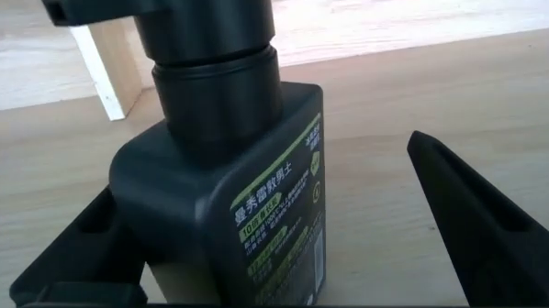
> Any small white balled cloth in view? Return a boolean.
false
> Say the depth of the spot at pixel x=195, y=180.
67 millimeters
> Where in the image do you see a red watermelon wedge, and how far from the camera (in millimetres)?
no red watermelon wedge visible
